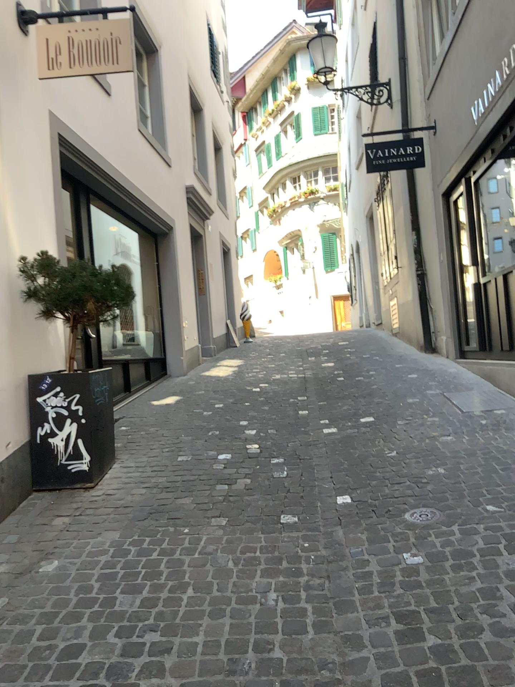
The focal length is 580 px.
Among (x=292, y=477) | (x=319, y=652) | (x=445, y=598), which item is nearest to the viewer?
(x=319, y=652)

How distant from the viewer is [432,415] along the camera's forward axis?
473 centimetres

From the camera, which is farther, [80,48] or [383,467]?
[80,48]

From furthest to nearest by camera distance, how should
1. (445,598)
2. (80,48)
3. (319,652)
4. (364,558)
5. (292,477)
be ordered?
(80,48) → (292,477) → (364,558) → (445,598) → (319,652)

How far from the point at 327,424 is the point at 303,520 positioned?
188cm

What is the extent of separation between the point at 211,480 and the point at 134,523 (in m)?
0.72

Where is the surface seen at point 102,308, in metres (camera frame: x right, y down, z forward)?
(-1.07, -0.23, 3.95)

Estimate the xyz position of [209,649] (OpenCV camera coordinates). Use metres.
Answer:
(-0.17, 1.07, 2.01)

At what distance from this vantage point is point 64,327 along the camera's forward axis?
4484mm

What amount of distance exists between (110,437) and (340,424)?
1889 mm

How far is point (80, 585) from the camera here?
8.21ft

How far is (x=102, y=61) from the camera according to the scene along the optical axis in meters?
4.21

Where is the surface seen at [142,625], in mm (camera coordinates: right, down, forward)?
(-440, 1071, 2176)

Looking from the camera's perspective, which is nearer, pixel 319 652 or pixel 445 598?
pixel 319 652

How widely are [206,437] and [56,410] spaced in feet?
4.52

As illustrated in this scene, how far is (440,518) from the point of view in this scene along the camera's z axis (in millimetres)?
2855

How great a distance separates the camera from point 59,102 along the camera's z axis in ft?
15.4

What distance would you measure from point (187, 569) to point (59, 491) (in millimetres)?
1484

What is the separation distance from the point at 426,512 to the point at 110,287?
8.07ft

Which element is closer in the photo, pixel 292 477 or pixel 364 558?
pixel 364 558

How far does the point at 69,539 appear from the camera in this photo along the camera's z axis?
2975 mm

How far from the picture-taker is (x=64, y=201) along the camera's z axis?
491 cm

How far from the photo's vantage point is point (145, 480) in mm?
3811
